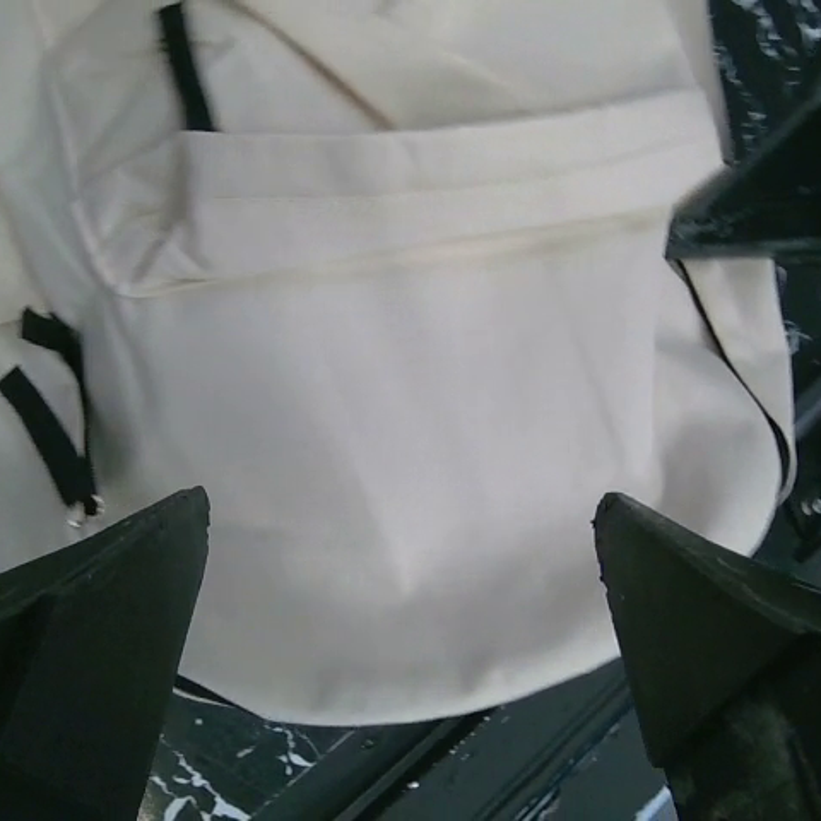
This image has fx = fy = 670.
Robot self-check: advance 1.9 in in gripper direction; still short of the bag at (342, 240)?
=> Yes
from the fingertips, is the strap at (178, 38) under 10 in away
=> Yes
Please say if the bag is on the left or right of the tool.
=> left
